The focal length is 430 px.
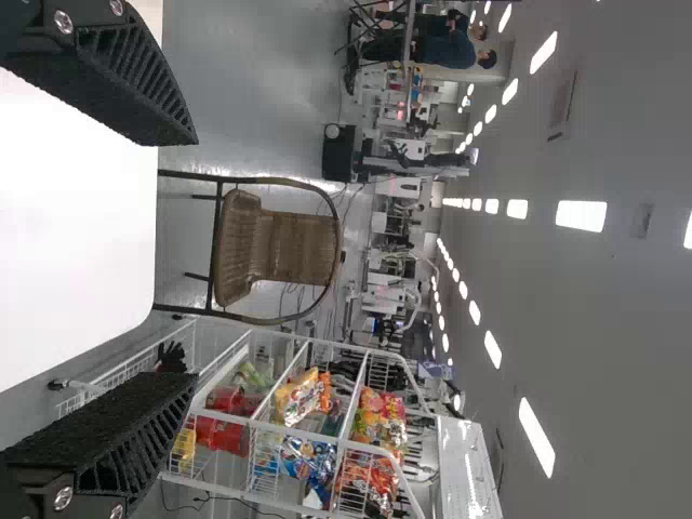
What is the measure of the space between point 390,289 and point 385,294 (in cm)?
15.3

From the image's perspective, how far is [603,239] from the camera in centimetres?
373.3

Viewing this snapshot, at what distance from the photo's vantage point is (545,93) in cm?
601.4

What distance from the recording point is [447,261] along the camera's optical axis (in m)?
10.146

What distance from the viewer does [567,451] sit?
3895 millimetres

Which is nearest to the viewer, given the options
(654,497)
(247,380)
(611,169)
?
(247,380)

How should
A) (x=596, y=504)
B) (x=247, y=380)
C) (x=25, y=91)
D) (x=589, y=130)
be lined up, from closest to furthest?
(x=25, y=91) → (x=247, y=380) → (x=596, y=504) → (x=589, y=130)

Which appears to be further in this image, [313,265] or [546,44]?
[546,44]

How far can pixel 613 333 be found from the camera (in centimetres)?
335.4

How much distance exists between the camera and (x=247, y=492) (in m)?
1.289

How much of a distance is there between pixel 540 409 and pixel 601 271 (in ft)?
6.115

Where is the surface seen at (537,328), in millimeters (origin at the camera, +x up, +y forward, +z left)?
(-863, 5132, -2260)

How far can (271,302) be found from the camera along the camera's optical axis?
137.82 inches

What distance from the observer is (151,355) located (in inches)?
66.27

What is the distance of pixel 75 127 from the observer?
1.458 ft

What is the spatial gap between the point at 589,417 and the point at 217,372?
330.4 cm

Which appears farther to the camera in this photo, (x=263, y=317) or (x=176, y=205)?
(x=263, y=317)

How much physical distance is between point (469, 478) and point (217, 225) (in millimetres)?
1263

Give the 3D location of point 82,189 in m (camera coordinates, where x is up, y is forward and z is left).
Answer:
(0.074, 0.464, 0.294)

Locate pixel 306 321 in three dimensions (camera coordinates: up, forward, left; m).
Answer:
(-0.718, 4.731, 0.491)

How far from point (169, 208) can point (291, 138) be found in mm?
1700

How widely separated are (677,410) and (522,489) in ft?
9.621

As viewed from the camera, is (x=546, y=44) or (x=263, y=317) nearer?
(x=263, y=317)
